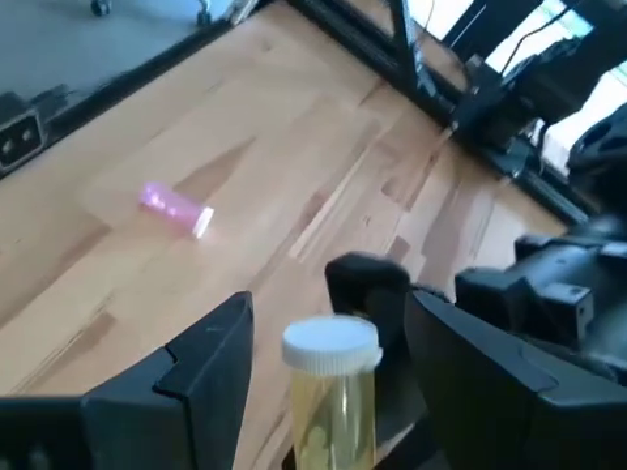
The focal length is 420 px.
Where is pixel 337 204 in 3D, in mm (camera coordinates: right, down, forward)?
(26, -34, 470)

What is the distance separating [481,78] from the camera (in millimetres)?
659

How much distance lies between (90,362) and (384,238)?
1.021 feet

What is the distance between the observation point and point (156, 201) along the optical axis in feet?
1.247

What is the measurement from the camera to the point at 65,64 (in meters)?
1.293

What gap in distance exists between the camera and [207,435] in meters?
0.066

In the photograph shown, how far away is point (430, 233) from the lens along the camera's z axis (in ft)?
1.670

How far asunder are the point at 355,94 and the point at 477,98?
184 millimetres

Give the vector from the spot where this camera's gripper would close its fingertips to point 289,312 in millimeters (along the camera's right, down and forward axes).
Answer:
(-29, 53, 280)

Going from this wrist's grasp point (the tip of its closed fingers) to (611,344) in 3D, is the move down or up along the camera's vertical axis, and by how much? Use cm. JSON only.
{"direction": "down", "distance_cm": 2.3}

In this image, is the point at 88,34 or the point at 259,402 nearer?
the point at 259,402

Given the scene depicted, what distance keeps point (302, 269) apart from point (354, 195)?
4.75 inches

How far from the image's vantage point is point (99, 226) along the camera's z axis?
1.152 feet

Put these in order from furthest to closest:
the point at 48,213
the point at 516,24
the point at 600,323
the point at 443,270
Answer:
the point at 516,24 → the point at 443,270 → the point at 48,213 → the point at 600,323

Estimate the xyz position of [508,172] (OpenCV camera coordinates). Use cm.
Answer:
(26.9, -8.6, 59.6)

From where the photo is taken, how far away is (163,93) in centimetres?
43.8

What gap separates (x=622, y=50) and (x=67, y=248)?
0.574 meters

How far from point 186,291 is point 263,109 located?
9.37 inches

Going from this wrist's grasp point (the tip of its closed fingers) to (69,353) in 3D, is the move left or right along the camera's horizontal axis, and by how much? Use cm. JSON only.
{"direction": "left", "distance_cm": 18.5}

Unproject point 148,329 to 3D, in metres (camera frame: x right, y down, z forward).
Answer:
(-0.132, 0.075, 0.332)

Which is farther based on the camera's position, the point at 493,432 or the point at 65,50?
the point at 65,50

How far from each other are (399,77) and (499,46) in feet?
1.159

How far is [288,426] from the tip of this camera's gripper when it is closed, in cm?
27.5

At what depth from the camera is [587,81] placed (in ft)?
1.620

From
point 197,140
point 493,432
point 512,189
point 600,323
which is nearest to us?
point 493,432

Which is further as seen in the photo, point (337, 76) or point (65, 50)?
point (65, 50)

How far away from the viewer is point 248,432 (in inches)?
13.01
